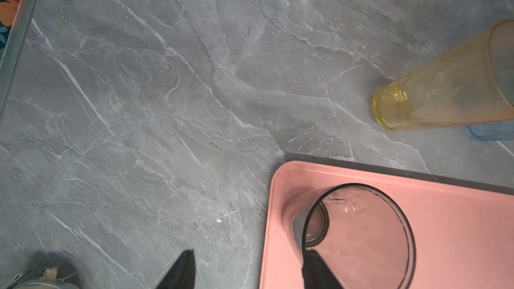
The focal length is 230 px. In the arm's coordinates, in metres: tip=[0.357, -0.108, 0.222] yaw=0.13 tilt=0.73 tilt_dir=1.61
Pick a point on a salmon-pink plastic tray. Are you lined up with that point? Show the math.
Salmon-pink plastic tray: pixel (482, 288)
Going straight down, the gripper lands at: (241, 218)
Error right in the image: about 0.310 m
Error up in the image: about -0.084 m
Image right, in the arm's axes = (cos(yaw), sin(yaw)) = (cos(0.13), sin(0.13)) = (0.992, 0.130)
Image up, in the arm's axes = (-sin(yaw), cos(yaw)) = (-0.130, 0.992)
Move = error right * image right + error up * image up = 0.310 * (0.992, 0.130) + (-0.084) * (-0.130, 0.992) = (0.318, -0.043) m
Goal = tip + move = (0.357, -0.108) + (0.318, -0.043) = (0.675, -0.151) m
Length of the move = sqrt(0.318^2 + (-0.043)^2) = 0.321 m
Lined up (within 0.02 m)? 0.321 >= 0.02, so no
